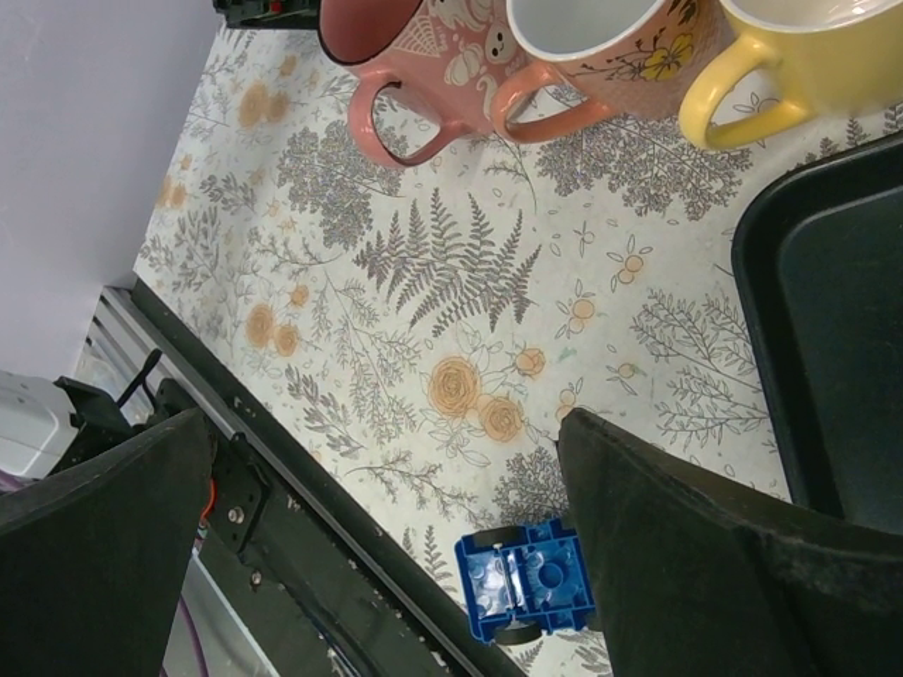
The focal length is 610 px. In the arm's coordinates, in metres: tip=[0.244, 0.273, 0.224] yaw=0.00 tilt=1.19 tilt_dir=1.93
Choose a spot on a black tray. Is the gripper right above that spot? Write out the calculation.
Black tray: pixel (857, 240)
Going straight down, the gripper lands at: (670, 435)
Gap right in the picture: about 0.086 m
Gap up in the picture: about 0.083 m
Picture right, in the arm's axes = (cos(yaw), sin(yaw)) = (cos(0.00), sin(0.00)) = (1.000, 0.000)
Picture up, in the arm's axes = (-sin(yaw), cos(yaw)) = (0.000, 1.000)
Move = gap right * picture right + gap up * picture up = 0.086 * (1.000, 0.000) + 0.083 * (0.000, 1.000) = (0.086, 0.083) m
New position = tip + move = (0.244, 0.273) + (0.086, 0.083) = (0.330, 0.356) m
Distance to move = sqrt(0.086^2 + 0.083^2) = 0.120 m
Lined up (within 0.02 m)? 0.120 >= 0.02, so no
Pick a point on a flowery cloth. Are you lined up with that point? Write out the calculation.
Flowery cloth: pixel (457, 296)
Going straight down, the gripper lands at: (670, 435)
Gap right in the picture: about -0.127 m
Gap up in the picture: about 0.095 m
Picture right, in the arm's axes = (cos(yaw), sin(yaw)) = (cos(0.00), sin(0.00)) = (1.000, 0.000)
Picture up, in the arm's axes = (-sin(yaw), cos(yaw)) = (0.000, 1.000)
Move = gap right * picture right + gap up * picture up = -0.127 * (1.000, 0.000) + 0.095 * (0.000, 1.000) = (-0.127, 0.095) m
New position = tip + move = (0.244, 0.273) + (-0.127, 0.095) = (0.117, 0.368) m
Distance to move = sqrt((-0.127)^2 + 0.095^2) = 0.159 m
Lined up (within 0.02 m)? 0.159 >= 0.02, so no
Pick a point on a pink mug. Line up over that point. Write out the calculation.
Pink mug: pixel (432, 52)
Going straight down, the gripper lands at: (670, 435)
Gap right in the picture: about -0.072 m
Gap up in the picture: about 0.198 m
Picture right, in the arm's axes = (cos(yaw), sin(yaw)) = (cos(0.00), sin(0.00)) = (1.000, 0.000)
Picture up, in the arm's axes = (-sin(yaw), cos(yaw)) = (0.000, 1.000)
Move = gap right * picture right + gap up * picture up = -0.072 * (1.000, 0.000) + 0.198 * (0.000, 1.000) = (-0.072, 0.198) m
New position = tip + move = (0.244, 0.273) + (-0.072, 0.198) = (0.172, 0.471) m
Distance to move = sqrt((-0.072)^2 + 0.198^2) = 0.211 m
Lined up before the move (within 0.02 m)? 0.211 >= 0.02, so no
